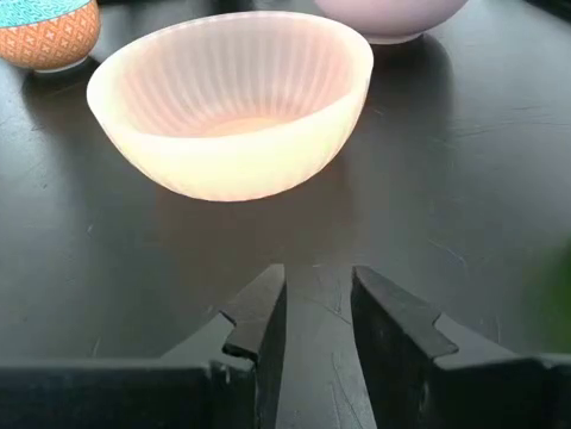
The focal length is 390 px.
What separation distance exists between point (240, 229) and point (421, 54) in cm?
27.4

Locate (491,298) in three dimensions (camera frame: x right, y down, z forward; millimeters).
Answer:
(100, 41, 189)

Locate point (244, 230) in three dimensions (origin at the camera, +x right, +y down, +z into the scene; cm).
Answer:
(-2.4, 0.9, 22.7)

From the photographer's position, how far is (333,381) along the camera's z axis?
16.4 centimetres

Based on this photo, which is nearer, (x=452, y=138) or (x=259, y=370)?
(x=259, y=370)

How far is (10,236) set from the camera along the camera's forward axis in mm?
230

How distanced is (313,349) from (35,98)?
34.8 centimetres

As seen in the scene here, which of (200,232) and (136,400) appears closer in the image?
(136,400)

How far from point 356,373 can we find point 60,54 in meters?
0.394

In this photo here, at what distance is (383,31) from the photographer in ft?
1.163

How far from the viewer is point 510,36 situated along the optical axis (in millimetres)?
398

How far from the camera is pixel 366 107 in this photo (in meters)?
0.314

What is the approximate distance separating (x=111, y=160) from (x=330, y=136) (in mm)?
166

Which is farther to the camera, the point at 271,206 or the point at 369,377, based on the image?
the point at 271,206

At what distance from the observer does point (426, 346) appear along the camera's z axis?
0.062 meters

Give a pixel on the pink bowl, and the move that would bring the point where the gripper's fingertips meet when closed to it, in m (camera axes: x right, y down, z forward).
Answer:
(233,101), offset (-0.048, -0.107, 0.191)

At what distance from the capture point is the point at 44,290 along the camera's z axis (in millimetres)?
202

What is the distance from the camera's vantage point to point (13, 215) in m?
0.243
